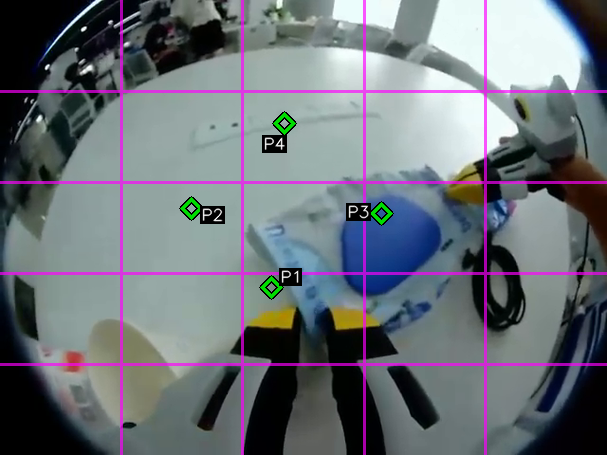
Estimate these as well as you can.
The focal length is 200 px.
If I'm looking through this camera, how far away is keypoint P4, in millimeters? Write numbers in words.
two hundred forty-five millimetres

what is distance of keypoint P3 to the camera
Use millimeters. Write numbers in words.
one hundred sixty-six millimetres

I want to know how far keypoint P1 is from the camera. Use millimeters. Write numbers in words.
one hundred forty-one millimetres

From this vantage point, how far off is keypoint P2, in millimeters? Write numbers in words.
one hundred sixty-eight millimetres

